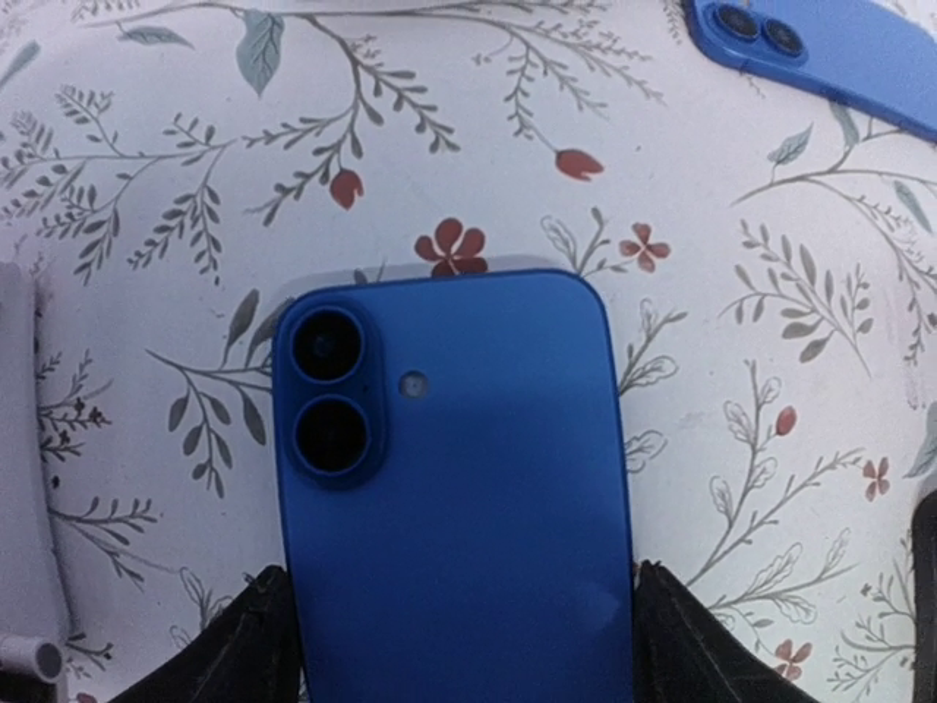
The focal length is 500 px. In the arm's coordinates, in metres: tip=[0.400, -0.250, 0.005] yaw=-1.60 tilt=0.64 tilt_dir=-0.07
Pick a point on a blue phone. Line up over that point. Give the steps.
Blue phone: pixel (851, 51)
Where the gripper would land: (465, 597)
Error right in the image ~ 0.140 m
Error up in the image ~ 0.161 m
Image right, in the arm's axes = (cos(yaw), sin(yaw)) = (cos(-1.60), sin(-1.60)) = (-0.029, -1.000)
Image up, in the arm's axes = (-sin(yaw), cos(yaw)) = (1.000, -0.029)
Move = error right * image right + error up * image up = 0.140 * (-0.029, -1.000) + 0.161 * (1.000, -0.029) = (0.157, -0.145) m
New position = tip + move = (0.400, -0.250) + (0.157, -0.145) = (0.557, -0.395) m
Distance to move = sqrt(0.157**2 + (-0.145)**2) = 0.214 m
Lined up before moving (within 0.02 m)? 0.214 >= 0.02, so no
